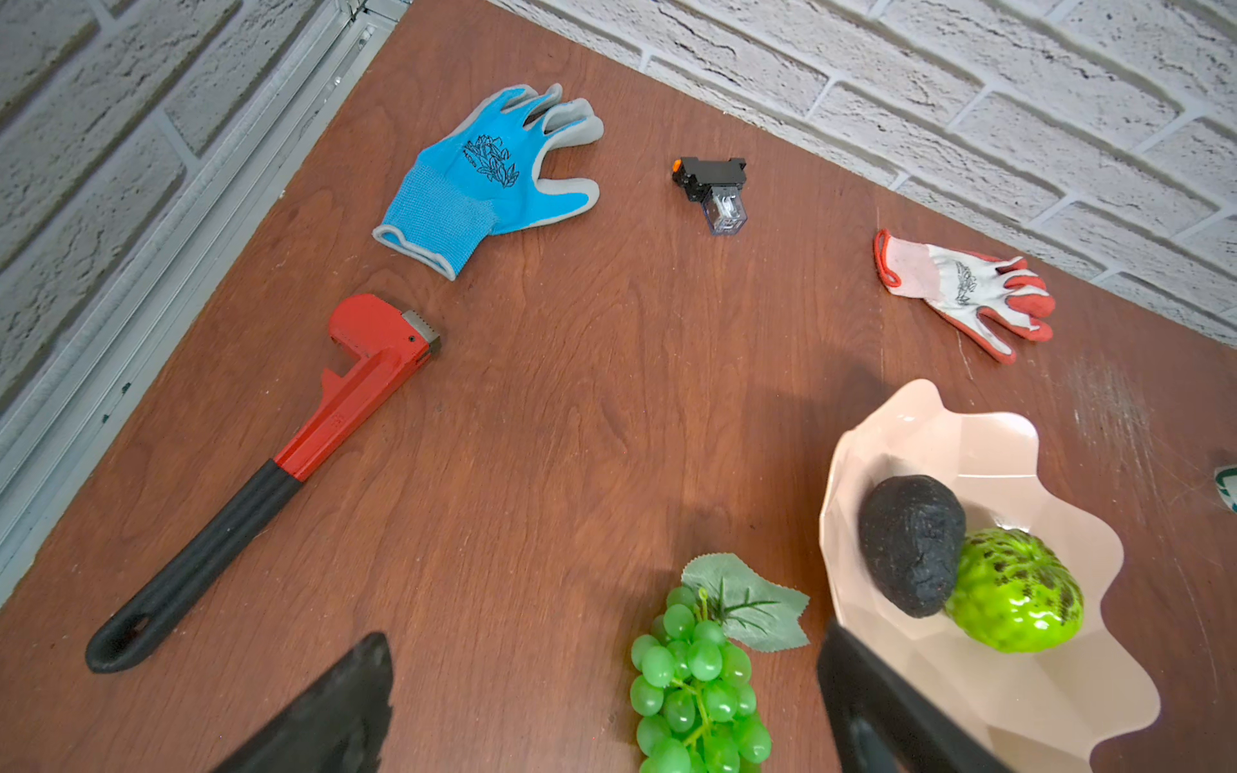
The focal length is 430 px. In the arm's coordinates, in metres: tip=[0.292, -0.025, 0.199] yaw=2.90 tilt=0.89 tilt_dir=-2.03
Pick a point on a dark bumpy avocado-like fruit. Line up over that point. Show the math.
Dark bumpy avocado-like fruit: at (912, 519)
Where the gripper would land: (529, 608)
Gap right in the picture ≈ 0.253 m
Gap up in the picture ≈ 0.050 m
Picture right, in the arm's axes = (cos(yaw), sin(yaw)) = (cos(2.90), sin(2.90)) = (-0.971, 0.239)
Picture up, in the arm's axes = (-sin(yaw), cos(yaw)) = (-0.239, -0.971)
Move = gap right × picture right + gap up × picture up = 0.253 × (-0.971, 0.239) + 0.050 × (-0.239, -0.971) = (-0.258, 0.012) m
New position = tip + move = (0.292, -0.025) + (-0.258, 0.012) = (0.034, -0.013) m
Length of the move = √((-0.258)² + 0.012²) = 0.258 m
Lined up already (within 0.02 m)? 0.258 ≥ 0.02, so no
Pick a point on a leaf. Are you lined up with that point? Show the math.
Leaf: at (757, 610)
Where the gripper would land: (529, 608)
Gap right in the picture ≈ 0.134 m
Gap up in the picture ≈ -0.001 m
Picture right, in the arm's axes = (cos(yaw), sin(yaw)) = (cos(2.90), sin(2.90)) = (-0.971, 0.239)
Picture up, in the arm's axes = (-sin(yaw), cos(yaw)) = (-0.239, -0.971)
Move = gap right × picture right + gap up × picture up = 0.134 × (-0.971, 0.239) + (-0.001) × (-0.239, -0.971) = (-0.130, 0.033) m
New position = tip + move = (0.292, -0.025) + (-0.130, 0.033) = (0.162, 0.008) m
Length of the move = √((-0.130)² + 0.033²) = 0.134 m
Lined up (within 0.02 m)? 0.134 ≥ 0.02, so no
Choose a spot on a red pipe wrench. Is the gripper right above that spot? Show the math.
Red pipe wrench: at (393, 342)
Where the gripper would land: (529, 608)
Gap right in the picture ≈ -0.098 m
Gap up in the picture ≈ 0.149 m
Picture right, in the arm's axes = (cos(yaw), sin(yaw)) = (cos(2.90), sin(2.90)) = (-0.971, 0.239)
Picture up, in the arm's axes = (-sin(yaw), cos(yaw)) = (-0.239, -0.971)
Move = gap right × picture right + gap up × picture up = -0.098 × (-0.971, 0.239) + 0.149 × (-0.239, -0.971) = (0.060, -0.168) m
New position = tip + move = (0.292, -0.025) + (0.060, -0.168) = (0.352, -0.193) m
Length of the move = √(0.060² + (-0.168)²) = 0.178 m
Lined up (within 0.02 m)? 0.178 ≥ 0.02, so no
